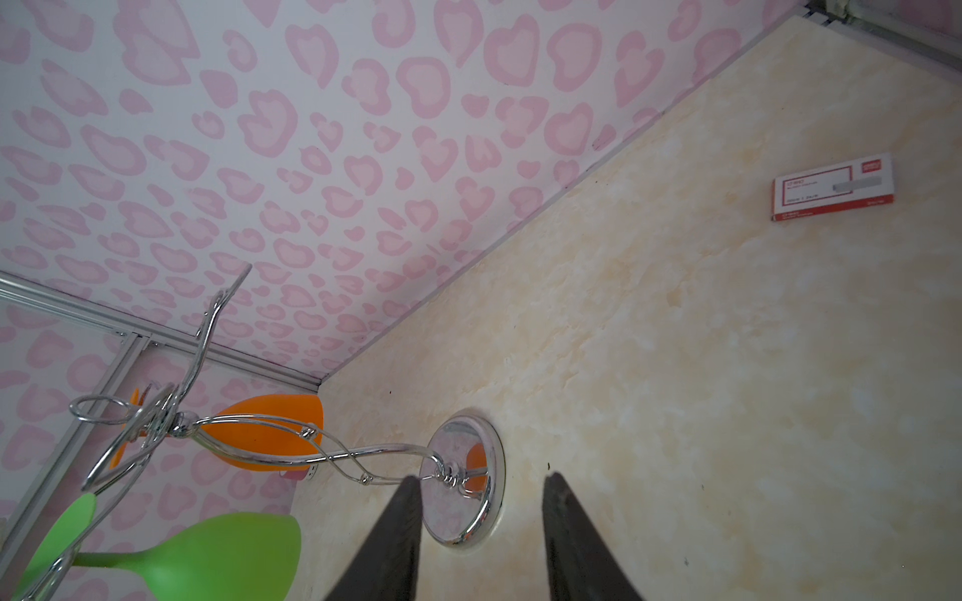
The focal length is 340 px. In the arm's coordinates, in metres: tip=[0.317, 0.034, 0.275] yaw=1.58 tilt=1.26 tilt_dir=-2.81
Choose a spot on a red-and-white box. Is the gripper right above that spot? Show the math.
Red-and-white box: pixel (853, 184)
Going straight down, the gripper lands at: (728, 543)
Gap right in the image: about 0.183 m
Gap up in the image: about 0.216 m
Image right, in the arm's axes = (cos(yaw), sin(yaw)) = (cos(1.58), sin(1.58)) = (-0.009, 1.000)
Image up, in the arm's axes = (-sin(yaw), cos(yaw)) = (-1.000, -0.009)
Move = gap right * image right + gap up * image up = 0.183 * (-0.009, 1.000) + 0.216 * (-1.000, -0.009) = (-0.218, 0.181) m
New position = tip + move = (0.317, 0.034) + (-0.218, 0.181) = (0.099, 0.215) m
Length of the move = sqrt((-0.218)^2 + 0.181^2) = 0.283 m
Lined up (within 0.02 m)? 0.283 >= 0.02, so no
